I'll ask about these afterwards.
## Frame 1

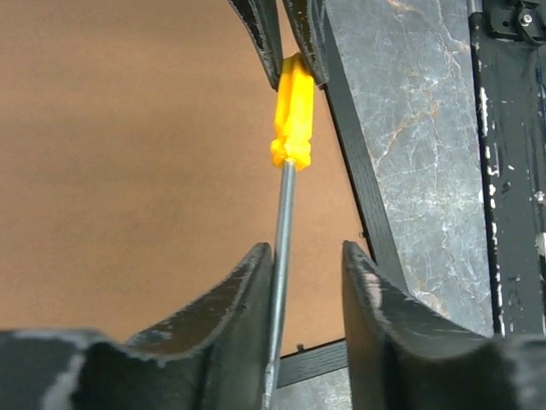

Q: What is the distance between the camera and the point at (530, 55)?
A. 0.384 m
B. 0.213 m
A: A
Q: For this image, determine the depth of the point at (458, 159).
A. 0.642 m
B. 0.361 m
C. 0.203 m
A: B
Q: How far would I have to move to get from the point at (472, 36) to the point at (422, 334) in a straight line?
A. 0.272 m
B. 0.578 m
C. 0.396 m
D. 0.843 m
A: C
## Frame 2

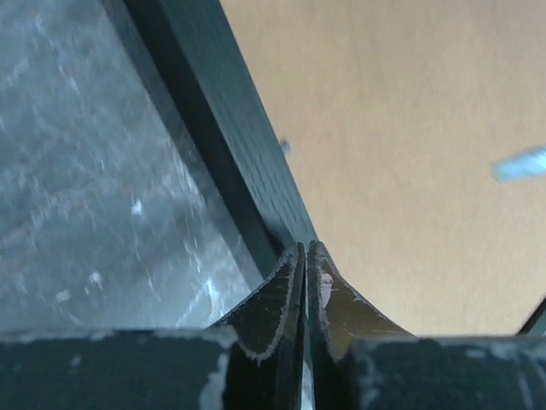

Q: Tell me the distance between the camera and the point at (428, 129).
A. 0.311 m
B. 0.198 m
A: B
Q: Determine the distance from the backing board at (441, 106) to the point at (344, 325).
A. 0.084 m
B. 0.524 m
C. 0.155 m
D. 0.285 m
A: C
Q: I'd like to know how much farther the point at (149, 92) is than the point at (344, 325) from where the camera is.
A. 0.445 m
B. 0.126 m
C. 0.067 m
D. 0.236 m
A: C
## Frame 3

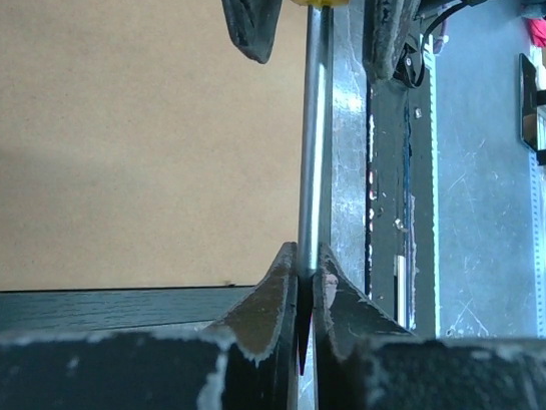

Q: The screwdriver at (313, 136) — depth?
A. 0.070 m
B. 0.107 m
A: B
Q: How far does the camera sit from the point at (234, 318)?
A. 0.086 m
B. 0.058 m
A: A
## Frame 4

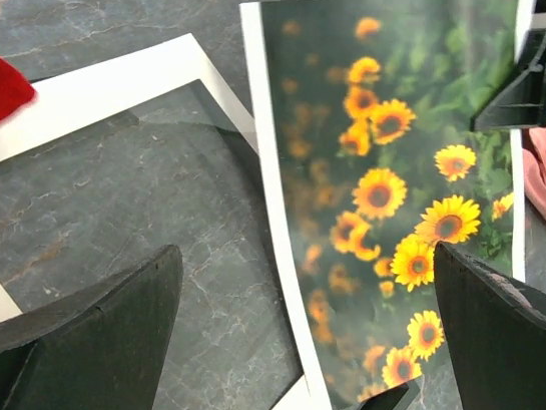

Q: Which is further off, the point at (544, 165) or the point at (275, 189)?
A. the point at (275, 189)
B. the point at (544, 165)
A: B
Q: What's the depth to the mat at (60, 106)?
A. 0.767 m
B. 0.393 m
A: B
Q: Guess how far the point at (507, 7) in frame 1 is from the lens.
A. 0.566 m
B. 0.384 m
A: B
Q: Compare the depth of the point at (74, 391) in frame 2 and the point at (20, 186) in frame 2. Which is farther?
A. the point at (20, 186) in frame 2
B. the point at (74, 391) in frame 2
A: A
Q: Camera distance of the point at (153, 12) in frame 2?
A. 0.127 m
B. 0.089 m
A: A
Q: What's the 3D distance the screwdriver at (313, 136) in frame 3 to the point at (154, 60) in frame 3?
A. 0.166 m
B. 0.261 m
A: A
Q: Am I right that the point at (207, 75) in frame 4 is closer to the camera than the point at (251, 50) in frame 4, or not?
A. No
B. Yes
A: A
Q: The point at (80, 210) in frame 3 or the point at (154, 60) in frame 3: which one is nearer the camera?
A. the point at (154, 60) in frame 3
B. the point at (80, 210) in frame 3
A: B
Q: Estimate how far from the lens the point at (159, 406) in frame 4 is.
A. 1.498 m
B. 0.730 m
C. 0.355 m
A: C
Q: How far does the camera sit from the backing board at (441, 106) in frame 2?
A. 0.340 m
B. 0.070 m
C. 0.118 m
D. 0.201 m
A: D
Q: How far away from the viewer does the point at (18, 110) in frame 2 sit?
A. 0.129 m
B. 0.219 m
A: A
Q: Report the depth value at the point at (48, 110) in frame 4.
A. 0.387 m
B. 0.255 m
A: A
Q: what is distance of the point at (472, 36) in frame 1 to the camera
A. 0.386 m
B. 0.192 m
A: A
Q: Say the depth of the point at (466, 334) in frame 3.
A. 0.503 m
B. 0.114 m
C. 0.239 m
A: A
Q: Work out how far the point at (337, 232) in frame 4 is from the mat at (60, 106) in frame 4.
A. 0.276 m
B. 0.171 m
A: A
